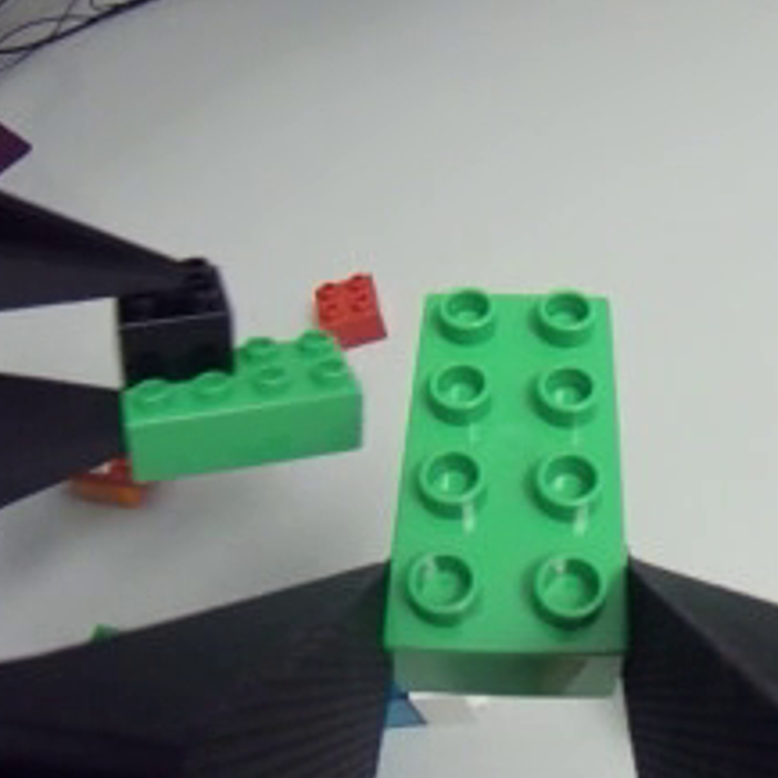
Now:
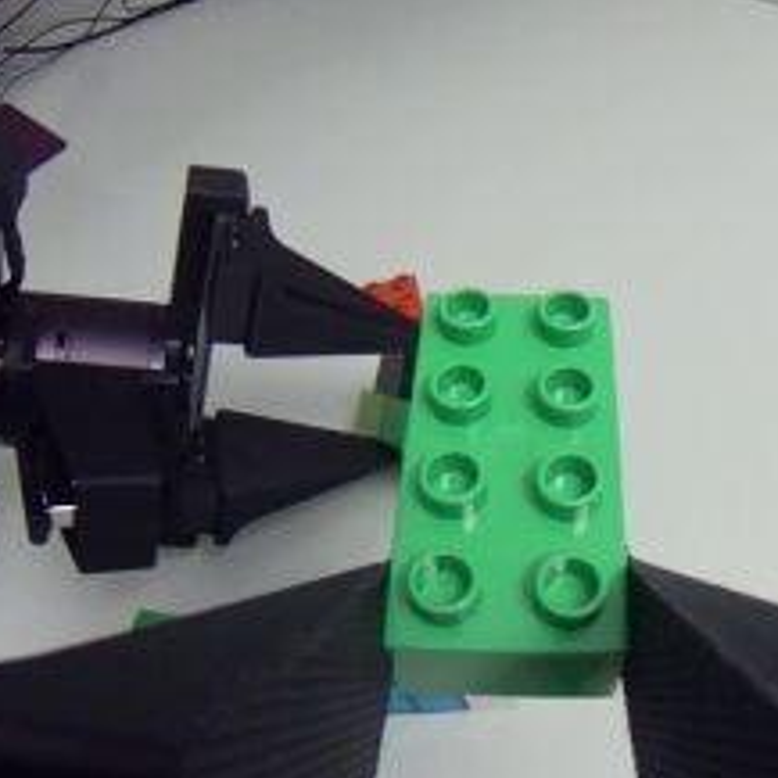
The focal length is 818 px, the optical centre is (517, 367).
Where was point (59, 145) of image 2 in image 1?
[23, 148]
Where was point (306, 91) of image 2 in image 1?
[272, 86]
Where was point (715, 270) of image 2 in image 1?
[689, 261]
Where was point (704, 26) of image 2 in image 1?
[676, 11]
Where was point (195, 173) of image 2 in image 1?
moved
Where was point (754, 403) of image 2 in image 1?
[731, 399]
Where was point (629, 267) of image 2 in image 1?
[600, 259]
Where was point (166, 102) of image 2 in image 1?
[132, 100]
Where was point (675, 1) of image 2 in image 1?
out of view
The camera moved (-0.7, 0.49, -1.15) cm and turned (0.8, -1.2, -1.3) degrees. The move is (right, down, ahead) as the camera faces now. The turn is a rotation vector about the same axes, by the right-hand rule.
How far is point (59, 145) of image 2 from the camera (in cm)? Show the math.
Match in image 1: (23, 148)
Lens distortion: too large to triangulate
Depth by eye ≈ 66.9 cm
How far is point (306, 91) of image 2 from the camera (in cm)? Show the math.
Match in image 1: (272, 86)
Lens distortion: too large to triangulate
Depth by eye ≈ 64.8 cm
